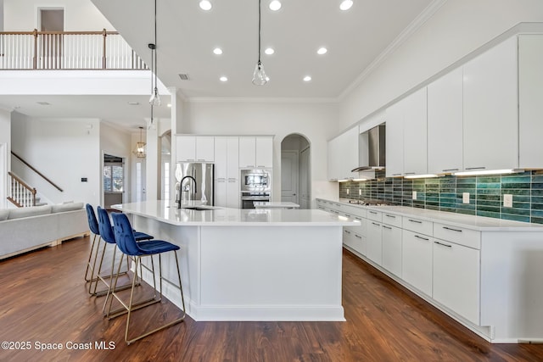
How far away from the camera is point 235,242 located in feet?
7.76

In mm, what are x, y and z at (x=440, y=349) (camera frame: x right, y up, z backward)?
(1244, -1240, -1927)

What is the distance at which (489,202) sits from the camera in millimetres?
2432

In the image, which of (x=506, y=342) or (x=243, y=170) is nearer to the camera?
(x=506, y=342)

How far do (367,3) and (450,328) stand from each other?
10.8 ft

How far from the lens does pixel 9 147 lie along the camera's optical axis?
708cm

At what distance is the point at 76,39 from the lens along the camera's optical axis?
630 cm

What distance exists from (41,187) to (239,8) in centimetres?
880

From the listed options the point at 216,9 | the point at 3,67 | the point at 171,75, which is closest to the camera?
the point at 216,9

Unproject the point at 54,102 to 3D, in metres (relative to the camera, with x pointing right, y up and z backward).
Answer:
(-5.24, 1.91, -6.34)

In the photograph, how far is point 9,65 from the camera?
234 inches

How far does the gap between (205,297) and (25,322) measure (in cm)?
158

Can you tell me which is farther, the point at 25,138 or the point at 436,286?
the point at 25,138

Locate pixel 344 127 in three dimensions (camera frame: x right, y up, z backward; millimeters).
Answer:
(1612, 1188, -5828)

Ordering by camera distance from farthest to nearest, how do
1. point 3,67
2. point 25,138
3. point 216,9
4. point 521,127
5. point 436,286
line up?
1. point 25,138
2. point 3,67
3. point 216,9
4. point 436,286
5. point 521,127

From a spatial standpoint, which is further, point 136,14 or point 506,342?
point 136,14

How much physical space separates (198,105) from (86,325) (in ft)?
16.0

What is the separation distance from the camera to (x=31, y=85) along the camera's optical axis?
19.0 ft

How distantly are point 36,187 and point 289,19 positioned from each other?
9.25 metres

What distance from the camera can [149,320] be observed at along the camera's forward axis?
233 cm

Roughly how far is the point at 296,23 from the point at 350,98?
8.57 ft

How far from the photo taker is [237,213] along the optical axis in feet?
9.02

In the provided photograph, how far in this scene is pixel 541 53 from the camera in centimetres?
186
